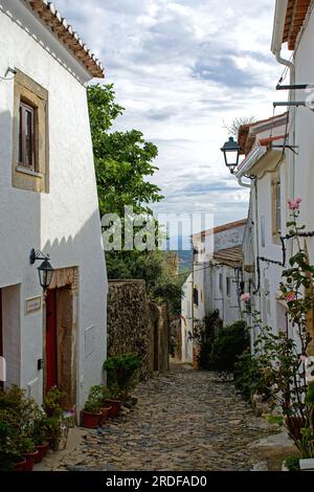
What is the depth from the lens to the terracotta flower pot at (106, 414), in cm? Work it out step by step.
Opposite edges: (105, 406), (104, 423)
Actual size across the view ≈ 29.6 cm
Apparent size = √((105 − 104)² + (423 − 406)²) = 17 px
Focal length ≈ 650 px
Depth = focal length × actual size / apparent size = 650 × 29.6 / 17 = 1131.8 cm
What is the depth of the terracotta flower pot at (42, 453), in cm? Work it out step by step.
Opposite edges: (42, 444), (40, 462)
Actual size across the view ≈ 21.6 cm
Apparent size = √((42 − 40)² + (462 − 444)²) = 18 px
Depth = focal length × actual size / apparent size = 650 × 21.6 / 18 = 780.0 cm
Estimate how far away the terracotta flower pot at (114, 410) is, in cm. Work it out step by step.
Opposite edges: (113, 399), (113, 418)
Actual size across the view ≈ 33.0 cm
Apparent size = 418 − 399 = 19 px
Depth = focal length × actual size / apparent size = 650 × 33.0 / 19 = 1128.9 cm
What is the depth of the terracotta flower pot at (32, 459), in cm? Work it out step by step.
Opposite edges: (31, 452), (30, 470)
Actual size across the view ≈ 19.8 cm
Apparent size = √((31 − 30)² + (470 − 452)²) = 18 px
Depth = focal length × actual size / apparent size = 650 × 19.8 / 18 = 715.0 cm
